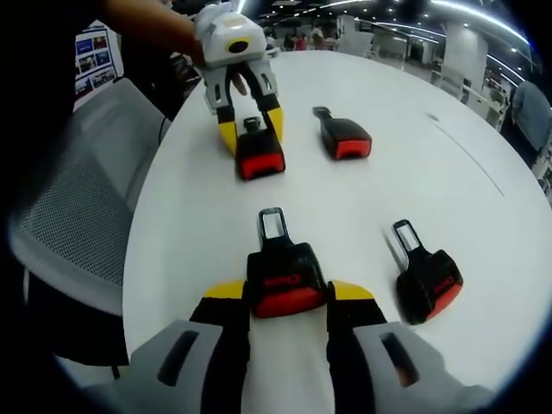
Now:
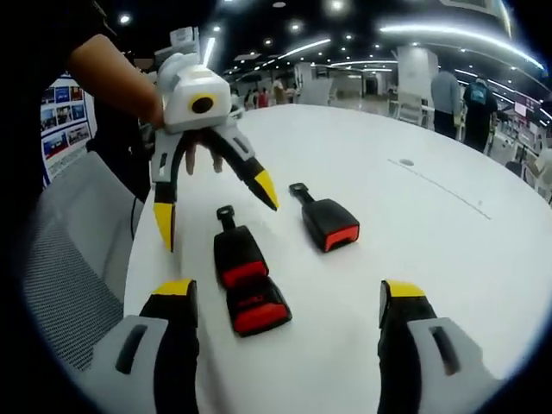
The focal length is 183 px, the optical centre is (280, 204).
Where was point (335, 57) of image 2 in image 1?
[380, 16]
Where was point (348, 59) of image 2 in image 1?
[394, 20]
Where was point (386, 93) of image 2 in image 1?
[431, 63]
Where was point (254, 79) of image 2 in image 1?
[292, 25]
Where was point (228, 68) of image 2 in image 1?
[266, 12]
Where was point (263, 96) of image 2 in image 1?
[301, 41]
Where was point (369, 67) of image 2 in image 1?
[416, 34]
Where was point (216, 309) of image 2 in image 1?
[226, 195]
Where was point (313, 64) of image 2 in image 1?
[357, 18]
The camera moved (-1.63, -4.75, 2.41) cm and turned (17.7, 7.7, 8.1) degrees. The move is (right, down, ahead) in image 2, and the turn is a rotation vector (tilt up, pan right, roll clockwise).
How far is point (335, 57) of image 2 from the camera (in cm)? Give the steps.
Same point in image 1: (380, 16)
Lens distortion: too large to triangulate
Estimated depth ≈ 431.2 cm
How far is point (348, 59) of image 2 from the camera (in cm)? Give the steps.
Same point in image 1: (394, 20)
Lens distortion: too large to triangulate
Estimated depth ≈ 411.8 cm
